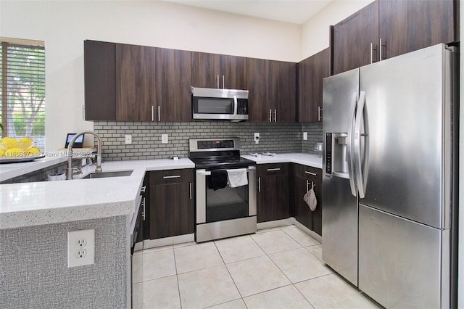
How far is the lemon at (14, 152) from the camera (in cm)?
140.2
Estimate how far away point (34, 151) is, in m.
1.508
